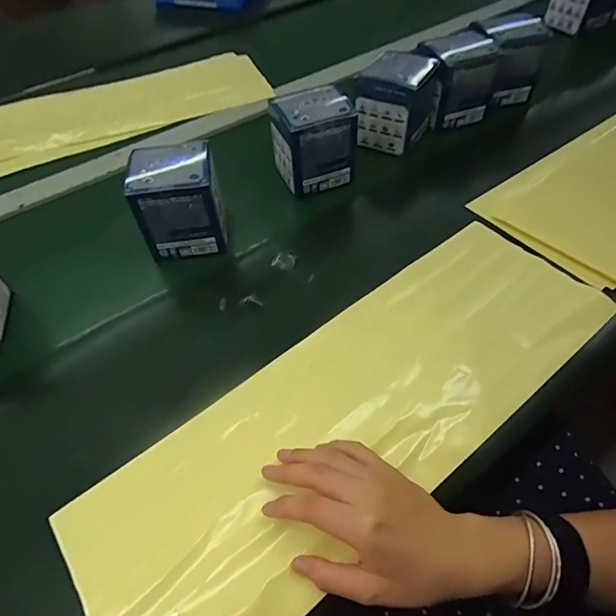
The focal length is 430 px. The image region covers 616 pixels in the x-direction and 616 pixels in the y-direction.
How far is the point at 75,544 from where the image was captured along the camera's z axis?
0.982ft

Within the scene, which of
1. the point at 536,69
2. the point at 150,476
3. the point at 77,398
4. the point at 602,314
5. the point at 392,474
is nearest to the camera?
the point at 392,474

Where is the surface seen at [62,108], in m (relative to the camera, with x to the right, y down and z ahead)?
(-0.427, -0.347, 0.748)

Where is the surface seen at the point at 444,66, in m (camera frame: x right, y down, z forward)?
(0.170, -0.300, 0.541)

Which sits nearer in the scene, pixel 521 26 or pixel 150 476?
pixel 150 476

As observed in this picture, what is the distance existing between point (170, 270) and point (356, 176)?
25.6 cm

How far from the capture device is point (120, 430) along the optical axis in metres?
0.51

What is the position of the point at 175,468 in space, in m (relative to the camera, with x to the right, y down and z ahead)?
(-0.106, 0.128, 0.339)

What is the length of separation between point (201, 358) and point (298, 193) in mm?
233

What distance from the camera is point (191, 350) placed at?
0.51 metres

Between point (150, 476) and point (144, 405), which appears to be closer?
point (150, 476)

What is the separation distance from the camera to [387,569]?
256 millimetres

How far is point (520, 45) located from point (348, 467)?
0.58 meters

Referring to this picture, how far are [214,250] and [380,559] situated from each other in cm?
33.8

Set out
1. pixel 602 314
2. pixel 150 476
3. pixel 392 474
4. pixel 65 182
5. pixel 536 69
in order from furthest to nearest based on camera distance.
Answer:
1. pixel 536 69
2. pixel 65 182
3. pixel 602 314
4. pixel 150 476
5. pixel 392 474

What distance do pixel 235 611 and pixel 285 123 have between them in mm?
447

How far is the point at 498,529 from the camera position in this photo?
29.0 cm

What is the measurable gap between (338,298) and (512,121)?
41.8 centimetres

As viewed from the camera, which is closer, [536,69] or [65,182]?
[65,182]

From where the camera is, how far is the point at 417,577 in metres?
0.26

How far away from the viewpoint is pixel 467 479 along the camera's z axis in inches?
16.82

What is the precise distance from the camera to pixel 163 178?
0.41 meters

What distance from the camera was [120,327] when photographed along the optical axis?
19.39 inches
